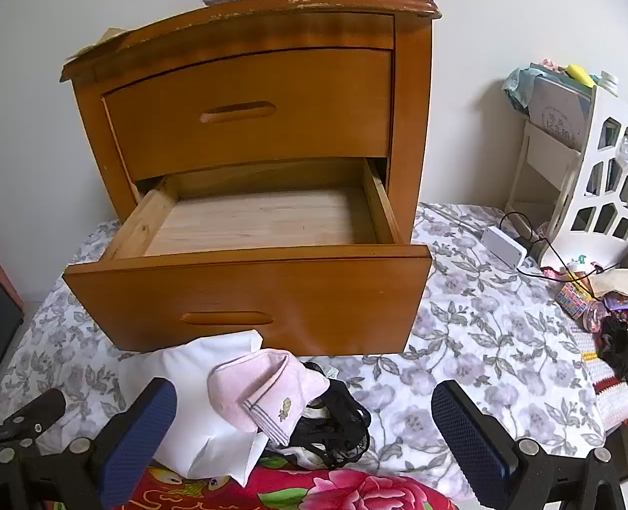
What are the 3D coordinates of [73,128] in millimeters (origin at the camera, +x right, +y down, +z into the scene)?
(-720, -416, 664)

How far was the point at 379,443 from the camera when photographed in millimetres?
353

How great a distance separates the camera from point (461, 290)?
55.5 centimetres

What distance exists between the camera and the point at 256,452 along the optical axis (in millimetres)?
260

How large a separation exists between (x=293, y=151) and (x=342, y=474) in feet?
1.253

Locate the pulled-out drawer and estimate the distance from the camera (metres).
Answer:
(256, 298), 0.274 metres

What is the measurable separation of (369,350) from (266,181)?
13.43 inches

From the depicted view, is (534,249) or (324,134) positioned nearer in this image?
(324,134)

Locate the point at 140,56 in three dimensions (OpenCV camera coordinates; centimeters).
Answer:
(-21.0, -25.8, 27.9)

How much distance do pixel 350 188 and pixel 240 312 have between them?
32.4 centimetres

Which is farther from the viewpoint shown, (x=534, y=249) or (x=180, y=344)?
(x=534, y=249)

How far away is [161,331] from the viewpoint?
1.017 ft

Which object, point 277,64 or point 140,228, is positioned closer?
point 277,64

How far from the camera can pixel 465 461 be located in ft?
0.242

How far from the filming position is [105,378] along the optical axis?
1.409 ft

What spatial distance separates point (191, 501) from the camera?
18.8 cm

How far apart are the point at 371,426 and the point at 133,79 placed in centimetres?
57.0

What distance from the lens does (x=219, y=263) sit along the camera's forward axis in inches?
9.72
